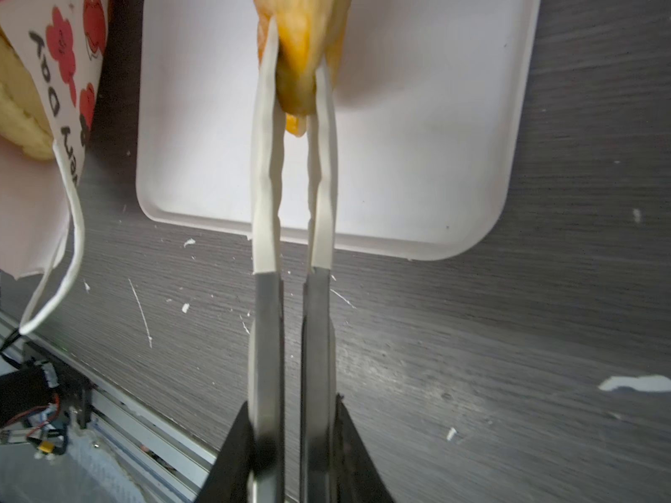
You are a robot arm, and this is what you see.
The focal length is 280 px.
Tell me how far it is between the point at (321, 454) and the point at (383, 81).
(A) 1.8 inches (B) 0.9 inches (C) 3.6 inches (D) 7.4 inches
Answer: D
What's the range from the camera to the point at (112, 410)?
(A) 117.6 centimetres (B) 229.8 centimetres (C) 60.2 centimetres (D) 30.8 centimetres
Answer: D
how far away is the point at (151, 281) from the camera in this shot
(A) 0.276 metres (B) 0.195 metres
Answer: A
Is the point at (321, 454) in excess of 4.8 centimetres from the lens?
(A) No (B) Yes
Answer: B
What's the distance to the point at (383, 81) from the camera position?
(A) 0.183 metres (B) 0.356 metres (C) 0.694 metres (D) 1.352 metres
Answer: A
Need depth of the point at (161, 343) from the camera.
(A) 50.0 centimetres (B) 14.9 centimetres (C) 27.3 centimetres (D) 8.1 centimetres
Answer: C
